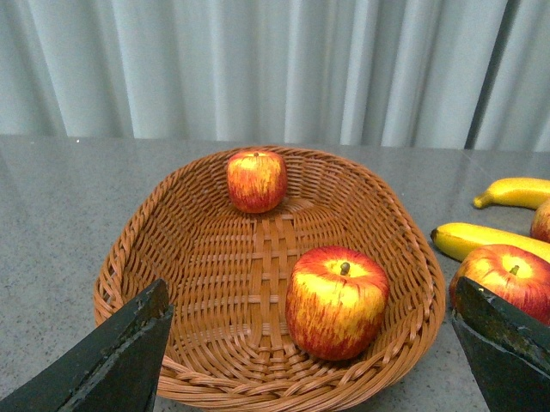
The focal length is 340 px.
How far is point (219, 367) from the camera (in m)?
0.228
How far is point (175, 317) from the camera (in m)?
0.264
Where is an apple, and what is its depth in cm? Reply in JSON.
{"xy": [339, 287], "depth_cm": 20.4}
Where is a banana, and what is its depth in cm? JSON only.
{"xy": [526, 192], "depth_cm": 44.5}
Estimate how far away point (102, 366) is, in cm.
6.6
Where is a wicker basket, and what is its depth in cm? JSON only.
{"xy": [224, 259], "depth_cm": 33.0}
